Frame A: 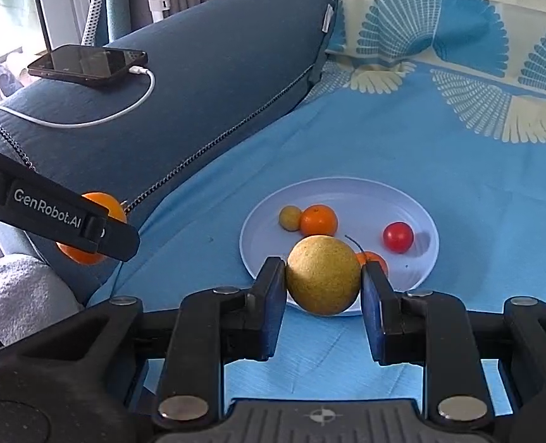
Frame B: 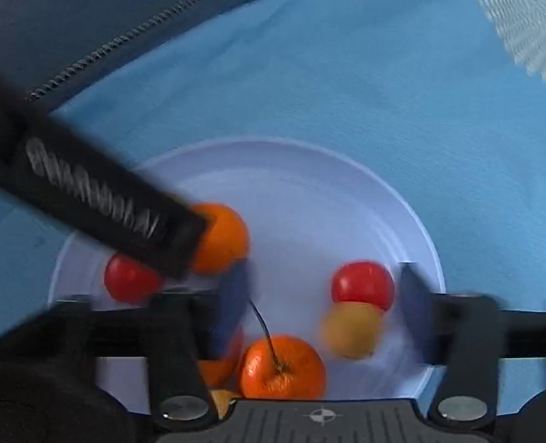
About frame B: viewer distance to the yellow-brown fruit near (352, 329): 20 cm.
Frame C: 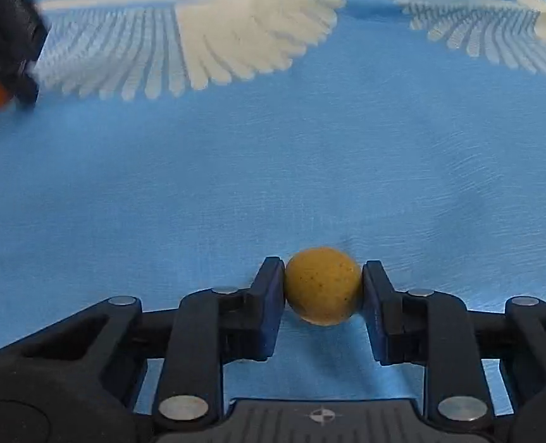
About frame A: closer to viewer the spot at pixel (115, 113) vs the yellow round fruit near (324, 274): The yellow round fruit near (324, 274).
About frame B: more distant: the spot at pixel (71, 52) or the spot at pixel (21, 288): The spot at pixel (71, 52).
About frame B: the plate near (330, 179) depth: 27 cm.
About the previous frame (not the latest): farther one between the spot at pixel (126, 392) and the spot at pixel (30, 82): The spot at pixel (30, 82).
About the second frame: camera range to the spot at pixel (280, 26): 39 cm.
